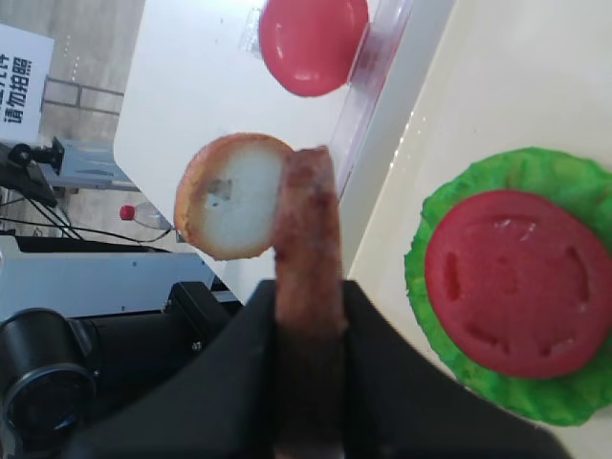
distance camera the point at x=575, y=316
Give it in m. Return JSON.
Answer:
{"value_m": 0.183}
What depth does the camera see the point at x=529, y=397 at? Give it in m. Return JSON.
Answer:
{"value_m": 0.195}
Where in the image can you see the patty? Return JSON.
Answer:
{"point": [308, 239]}
